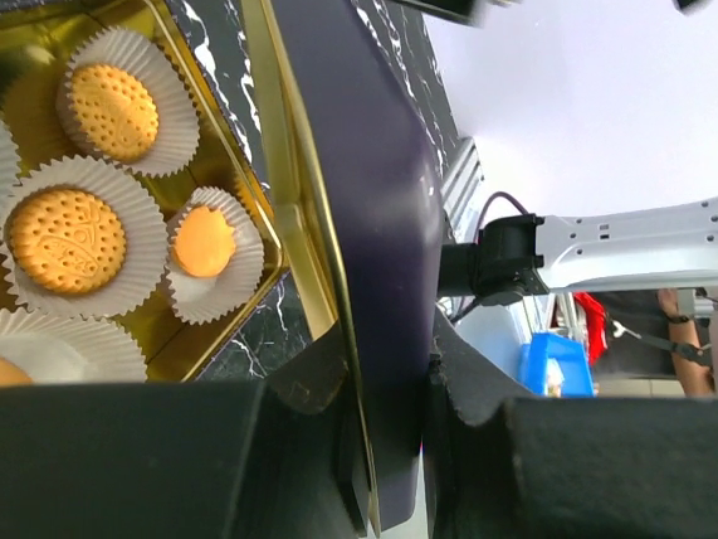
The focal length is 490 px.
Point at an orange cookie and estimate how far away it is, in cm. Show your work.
Position in the image: (68, 236)
Edge pixels: (67, 190), (67, 294)
Span in pixels = 294 - 190 = 104 px
True span: about 4.6 cm
Distance = focal length * true span / span in pixels = 490 * 4.6 / 104 = 21.7 cm
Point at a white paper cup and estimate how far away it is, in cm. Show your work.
Position in the image: (121, 48)
Edge pixels: (82, 149), (175, 71)
Span in pixels = sqrt((175 - 82)^2 + (149 - 71)^2) = 121 px
True span: about 6.3 cm
Distance = focal length * true span / span in pixels = 490 * 6.3 / 121 = 25.5 cm
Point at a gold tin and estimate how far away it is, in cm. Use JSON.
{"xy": [40, 35], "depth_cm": 22.7}
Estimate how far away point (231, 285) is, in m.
0.29
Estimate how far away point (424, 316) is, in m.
0.08
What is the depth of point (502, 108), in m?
0.77
